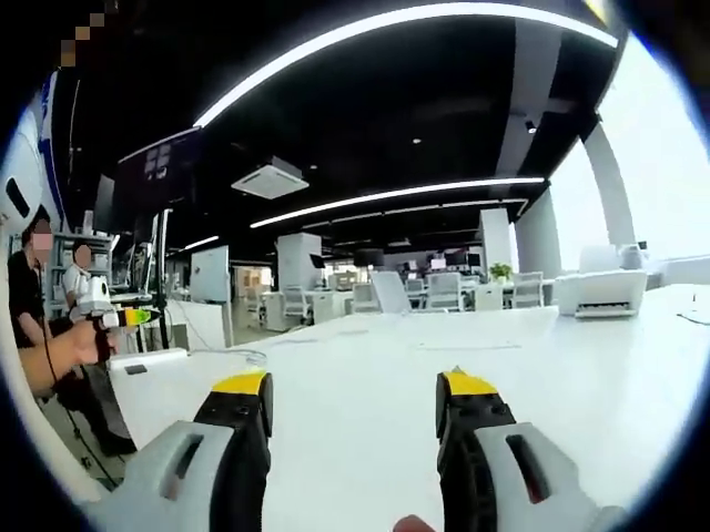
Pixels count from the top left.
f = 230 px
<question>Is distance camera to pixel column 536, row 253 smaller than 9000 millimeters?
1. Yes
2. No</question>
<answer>1. Yes</answer>
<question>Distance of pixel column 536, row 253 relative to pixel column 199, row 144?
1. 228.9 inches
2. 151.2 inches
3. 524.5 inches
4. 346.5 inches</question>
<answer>1. 228.9 inches</answer>
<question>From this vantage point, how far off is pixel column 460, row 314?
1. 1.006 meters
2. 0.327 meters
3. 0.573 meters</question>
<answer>1. 1.006 meters</answer>
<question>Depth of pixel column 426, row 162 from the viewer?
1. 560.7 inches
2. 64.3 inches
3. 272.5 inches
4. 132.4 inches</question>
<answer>4. 132.4 inches</answer>
